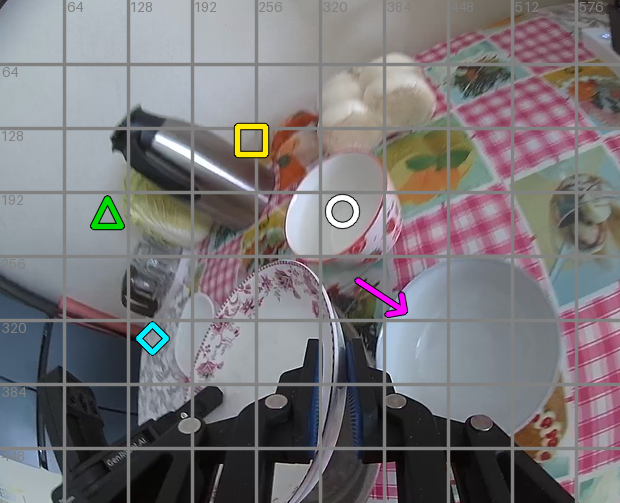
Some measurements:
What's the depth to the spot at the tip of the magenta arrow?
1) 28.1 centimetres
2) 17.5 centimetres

2

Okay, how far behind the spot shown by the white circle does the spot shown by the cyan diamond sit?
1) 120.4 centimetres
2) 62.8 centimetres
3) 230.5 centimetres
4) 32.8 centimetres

4

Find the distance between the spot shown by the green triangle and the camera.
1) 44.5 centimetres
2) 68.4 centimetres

2

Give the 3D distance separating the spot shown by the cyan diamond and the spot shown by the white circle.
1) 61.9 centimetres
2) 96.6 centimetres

1

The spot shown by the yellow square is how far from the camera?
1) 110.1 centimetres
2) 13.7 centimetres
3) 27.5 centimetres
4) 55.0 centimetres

4

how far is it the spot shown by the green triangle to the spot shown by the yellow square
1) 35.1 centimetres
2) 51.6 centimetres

2

